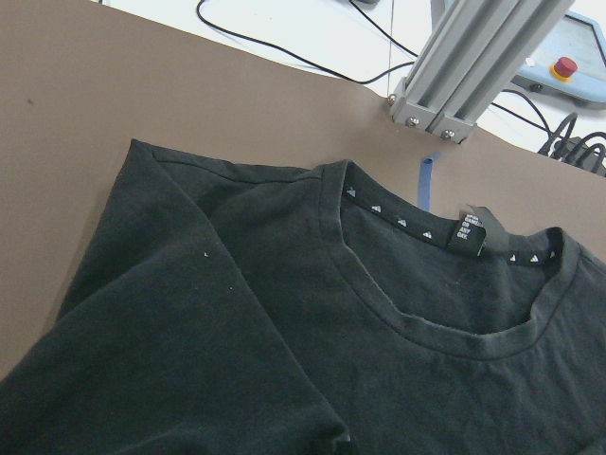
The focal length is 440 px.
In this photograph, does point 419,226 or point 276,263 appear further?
point 419,226

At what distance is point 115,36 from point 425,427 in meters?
0.34

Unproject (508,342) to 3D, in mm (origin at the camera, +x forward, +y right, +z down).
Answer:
(285, 133, 73)

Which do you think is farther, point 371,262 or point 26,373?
point 371,262

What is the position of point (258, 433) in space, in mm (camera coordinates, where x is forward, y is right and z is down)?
(204, -21, 94)

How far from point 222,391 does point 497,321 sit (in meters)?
0.19

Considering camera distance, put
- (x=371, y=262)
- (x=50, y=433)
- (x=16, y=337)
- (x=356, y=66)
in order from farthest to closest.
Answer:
(x=356, y=66) > (x=371, y=262) > (x=16, y=337) > (x=50, y=433)

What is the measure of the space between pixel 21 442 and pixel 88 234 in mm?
108

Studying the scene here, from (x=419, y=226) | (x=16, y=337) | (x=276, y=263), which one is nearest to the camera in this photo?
(x=16, y=337)

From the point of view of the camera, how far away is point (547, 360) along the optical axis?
0.29 metres

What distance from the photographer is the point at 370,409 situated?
0.788 feet

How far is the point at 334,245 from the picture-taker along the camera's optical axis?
28.4cm

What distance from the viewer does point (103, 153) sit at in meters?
0.28

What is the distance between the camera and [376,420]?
0.782 feet

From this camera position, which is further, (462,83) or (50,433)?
(462,83)

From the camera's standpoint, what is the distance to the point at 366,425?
0.773 ft

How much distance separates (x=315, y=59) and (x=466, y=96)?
10.87 inches

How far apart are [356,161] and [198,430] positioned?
21.5 centimetres

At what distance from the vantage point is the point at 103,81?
1.008ft

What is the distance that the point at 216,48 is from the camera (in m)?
0.36

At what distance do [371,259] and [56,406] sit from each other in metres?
0.19

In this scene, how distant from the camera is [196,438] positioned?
19.9 centimetres

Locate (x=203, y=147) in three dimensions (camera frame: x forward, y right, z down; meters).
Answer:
(0.303, -0.069, -0.057)
